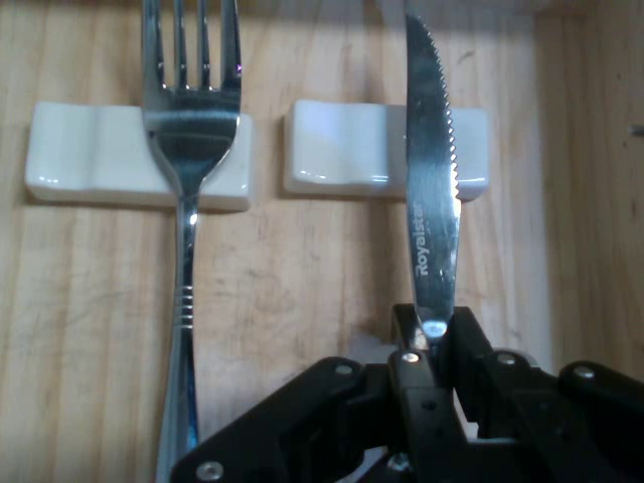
* **the knife at (x=430, y=201) depth estimate (cm):** 18.2
* **dist the fork at (x=188, y=131) to the knife at (x=430, y=201) (cm):** 8.6
* **depth reading for the fork at (x=188, y=131) (cm):** 20.8
* **point (x=512, y=362) depth (cm):** 13.7
* **point (x=176, y=75) z distance from camera (cm):** 21.0
* **point (x=541, y=237) vs point (x=417, y=76) nearer:** point (x=417, y=76)
* **3D dist point (x=176, y=75) to point (x=60, y=336) (cm):** 9.9
